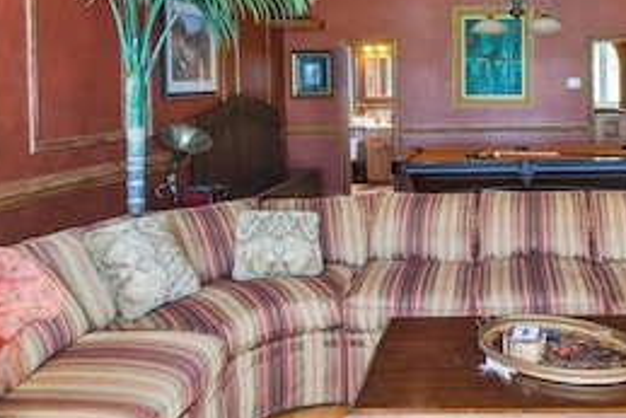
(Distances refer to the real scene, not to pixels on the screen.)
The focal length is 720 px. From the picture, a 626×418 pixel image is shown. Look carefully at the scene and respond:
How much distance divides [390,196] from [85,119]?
1.91 meters

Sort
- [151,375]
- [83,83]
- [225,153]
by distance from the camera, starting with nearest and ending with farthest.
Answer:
[151,375] < [83,83] < [225,153]

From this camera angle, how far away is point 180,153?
5132 mm

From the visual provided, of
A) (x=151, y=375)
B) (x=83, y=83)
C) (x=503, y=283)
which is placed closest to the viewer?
(x=151, y=375)

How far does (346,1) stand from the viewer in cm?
812

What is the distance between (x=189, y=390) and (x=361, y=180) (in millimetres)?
7819

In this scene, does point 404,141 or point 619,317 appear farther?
point 404,141

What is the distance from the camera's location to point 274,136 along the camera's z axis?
7993mm

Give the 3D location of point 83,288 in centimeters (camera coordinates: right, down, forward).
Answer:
(-80, 26, 300)

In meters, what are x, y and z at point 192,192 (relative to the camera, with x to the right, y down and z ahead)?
(-0.77, -0.15, 5.24)

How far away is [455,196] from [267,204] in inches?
38.3

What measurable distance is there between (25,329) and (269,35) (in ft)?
18.9

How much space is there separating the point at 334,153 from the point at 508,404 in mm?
6672

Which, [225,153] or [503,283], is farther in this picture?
[225,153]

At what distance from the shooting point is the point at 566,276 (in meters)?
3.16

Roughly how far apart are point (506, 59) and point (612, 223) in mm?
4740

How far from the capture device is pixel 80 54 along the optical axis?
4.47 meters

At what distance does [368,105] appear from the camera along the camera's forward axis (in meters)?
11.4

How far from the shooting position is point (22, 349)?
259 centimetres

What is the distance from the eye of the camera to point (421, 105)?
8.13 meters

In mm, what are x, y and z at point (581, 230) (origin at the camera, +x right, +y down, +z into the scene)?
(1337, 120, 3465)

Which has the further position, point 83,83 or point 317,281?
point 83,83

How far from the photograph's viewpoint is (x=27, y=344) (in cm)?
262
